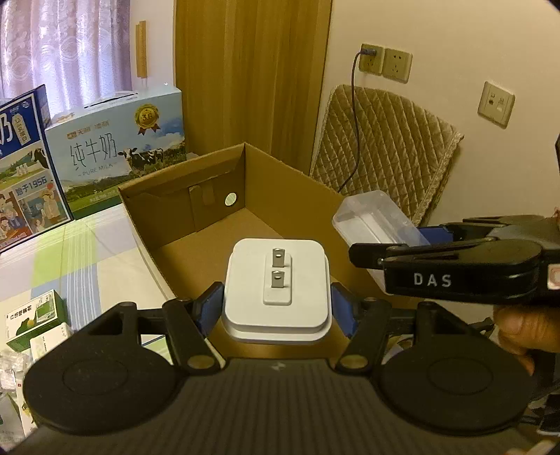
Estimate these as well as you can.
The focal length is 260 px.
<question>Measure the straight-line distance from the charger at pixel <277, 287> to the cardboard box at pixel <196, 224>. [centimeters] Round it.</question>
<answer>31 cm.</answer>
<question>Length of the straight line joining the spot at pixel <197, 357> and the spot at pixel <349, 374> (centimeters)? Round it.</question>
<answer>4 cm.</answer>
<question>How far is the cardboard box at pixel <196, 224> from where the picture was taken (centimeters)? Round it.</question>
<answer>41 cm.</answer>
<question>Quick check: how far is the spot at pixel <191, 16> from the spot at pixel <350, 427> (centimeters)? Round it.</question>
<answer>69 cm.</answer>
